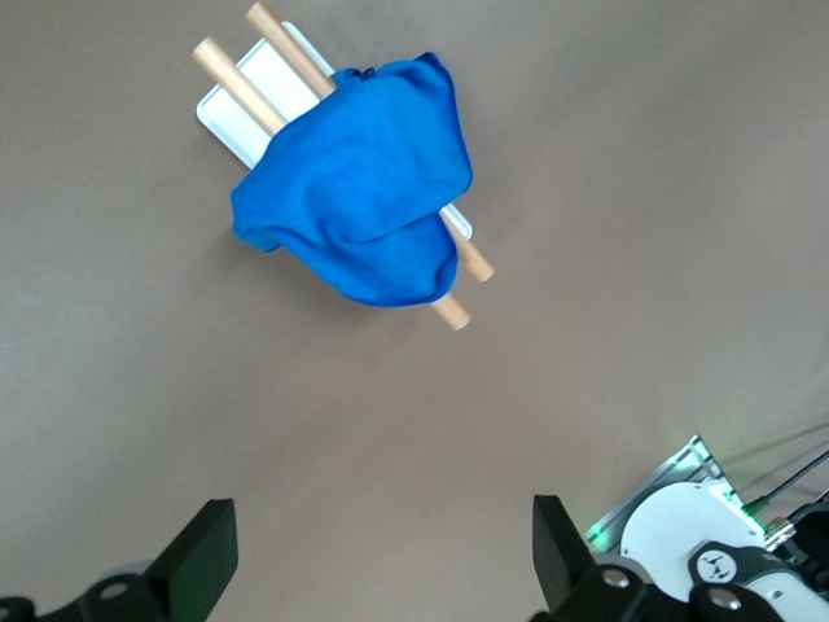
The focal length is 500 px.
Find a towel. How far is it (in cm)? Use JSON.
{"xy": [346, 188], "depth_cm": 30.5}
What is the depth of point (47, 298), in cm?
41.0
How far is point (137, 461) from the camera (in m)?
0.465
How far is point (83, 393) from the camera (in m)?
0.436
